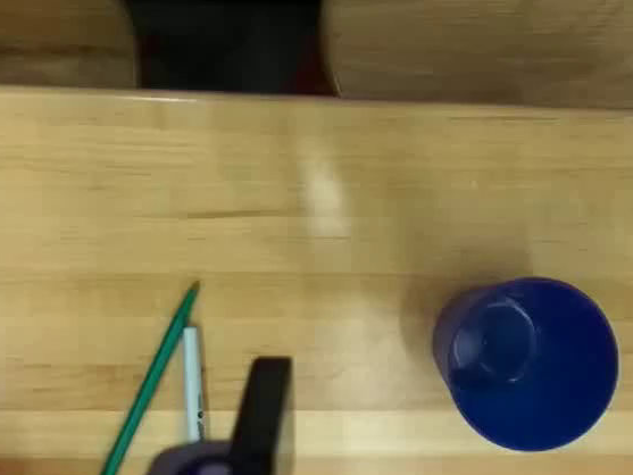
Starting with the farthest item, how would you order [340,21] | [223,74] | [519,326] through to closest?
1. [223,74]
2. [340,21]
3. [519,326]

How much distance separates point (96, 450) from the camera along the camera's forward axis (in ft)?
1.524

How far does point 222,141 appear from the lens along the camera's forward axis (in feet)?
1.553

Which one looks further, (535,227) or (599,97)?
(599,97)

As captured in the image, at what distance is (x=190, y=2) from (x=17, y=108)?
3.361 ft

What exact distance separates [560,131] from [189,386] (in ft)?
0.842

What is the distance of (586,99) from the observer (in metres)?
0.819

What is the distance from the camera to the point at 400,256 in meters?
0.474

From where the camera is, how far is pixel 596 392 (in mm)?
380

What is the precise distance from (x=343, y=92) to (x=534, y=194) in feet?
1.217

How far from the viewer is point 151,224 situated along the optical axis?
470 mm

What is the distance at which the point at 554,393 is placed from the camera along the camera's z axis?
416 millimetres

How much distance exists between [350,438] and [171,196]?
170 millimetres

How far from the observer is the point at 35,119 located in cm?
47.0

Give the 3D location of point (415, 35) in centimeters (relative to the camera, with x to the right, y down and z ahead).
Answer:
(9.7, -19.5, 82.0)

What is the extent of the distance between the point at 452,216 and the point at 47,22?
487 millimetres

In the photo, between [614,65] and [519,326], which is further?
[614,65]

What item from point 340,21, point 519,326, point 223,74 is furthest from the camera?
point 223,74

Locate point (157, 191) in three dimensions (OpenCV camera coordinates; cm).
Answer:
(-8.7, -2.5, 47.1)

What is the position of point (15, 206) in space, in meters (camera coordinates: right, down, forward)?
(-0.163, -0.016, 0.467)

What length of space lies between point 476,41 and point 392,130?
38.5cm

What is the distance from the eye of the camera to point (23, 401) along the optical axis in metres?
0.464

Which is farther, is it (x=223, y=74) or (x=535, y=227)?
(x=223, y=74)
